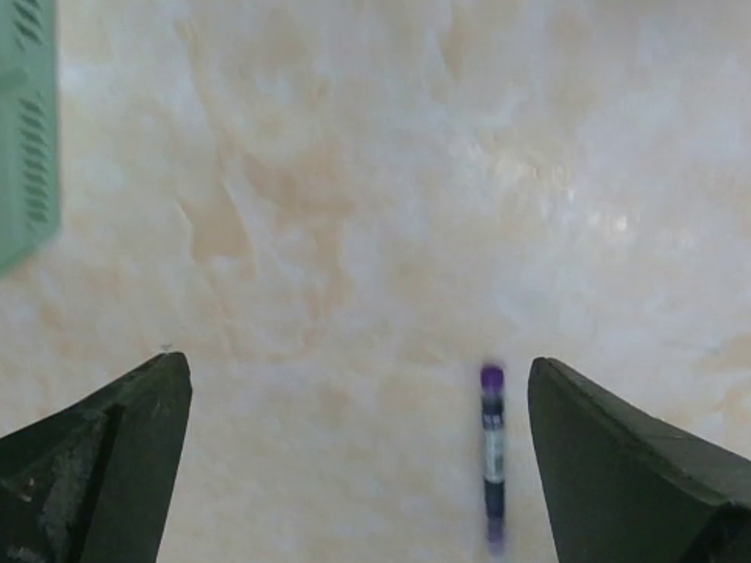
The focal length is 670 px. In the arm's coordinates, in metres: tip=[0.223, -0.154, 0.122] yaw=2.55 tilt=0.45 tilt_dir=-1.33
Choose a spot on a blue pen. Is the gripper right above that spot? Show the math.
Blue pen: at (490, 375)
Where the gripper would land: (456, 188)
Gap right in the picture ~ 0.021 m
Gap up in the picture ~ -0.080 m
Picture right, in the arm's axes = (cos(yaw), sin(yaw)) = (cos(2.55), sin(2.55)) = (-0.830, 0.558)
Picture up, in the arm's axes = (-sin(yaw), cos(yaw)) = (-0.558, -0.830)
Move = gap right * picture right + gap up * picture up = 0.021 * (-0.830, 0.558) + (-0.080) * (-0.558, -0.830) = (0.027, 0.078) m
Target = tip + move = (0.223, -0.154) + (0.027, 0.078) = (0.250, -0.076) m
Distance to move = sqrt(0.027**2 + 0.078**2) = 0.083 m
Lined up (within 0.02 m)? 0.083 >= 0.02, so no
